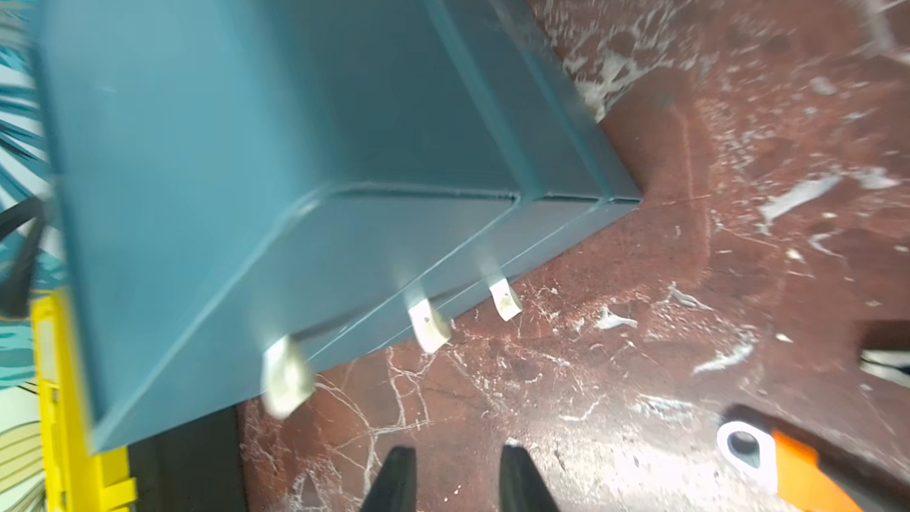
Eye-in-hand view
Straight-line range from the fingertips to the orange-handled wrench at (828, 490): 8.1 inches.
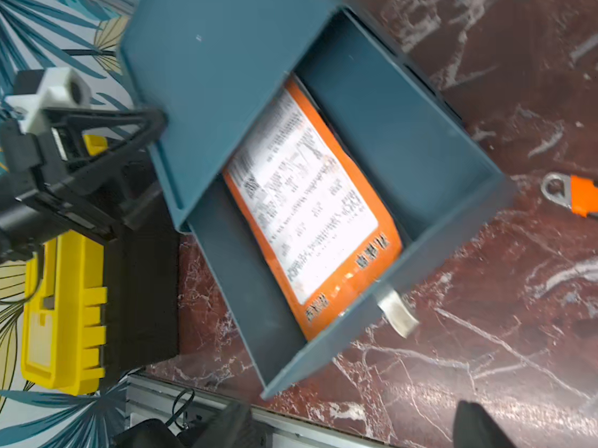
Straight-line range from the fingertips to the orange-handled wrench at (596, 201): 11.6 inches.
